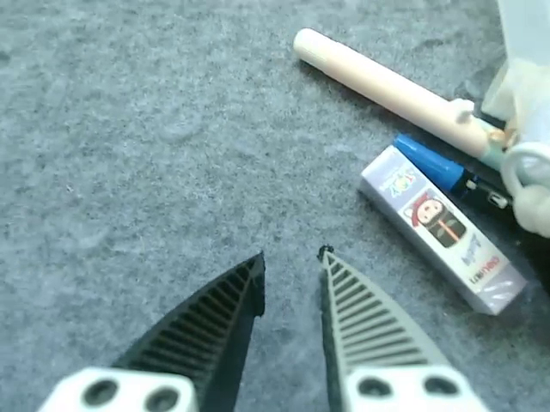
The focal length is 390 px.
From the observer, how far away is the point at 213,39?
16.2 centimetres

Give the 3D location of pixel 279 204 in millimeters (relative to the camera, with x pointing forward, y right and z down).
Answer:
(147, 2, 0)

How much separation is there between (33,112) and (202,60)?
0.075 metres

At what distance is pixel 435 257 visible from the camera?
0.127 meters

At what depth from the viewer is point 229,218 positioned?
5.84 inches

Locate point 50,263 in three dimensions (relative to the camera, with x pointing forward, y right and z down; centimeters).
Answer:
(15.2, -8.7, 2.3)

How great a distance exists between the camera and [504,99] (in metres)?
0.145

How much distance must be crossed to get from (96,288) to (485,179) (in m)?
0.149

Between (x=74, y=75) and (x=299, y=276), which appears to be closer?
(x=299, y=276)

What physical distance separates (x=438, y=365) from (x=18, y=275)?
153mm

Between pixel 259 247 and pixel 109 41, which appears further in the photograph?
pixel 109 41

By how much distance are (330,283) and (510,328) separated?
0.076 meters

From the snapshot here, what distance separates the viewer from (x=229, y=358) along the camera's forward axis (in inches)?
3.71

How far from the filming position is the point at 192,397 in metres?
0.070

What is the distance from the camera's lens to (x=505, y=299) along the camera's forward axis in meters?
0.120

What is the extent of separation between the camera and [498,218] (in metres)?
0.136

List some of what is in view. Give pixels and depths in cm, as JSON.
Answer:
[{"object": "eraser box", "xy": [440, 227], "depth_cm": 12.6}]
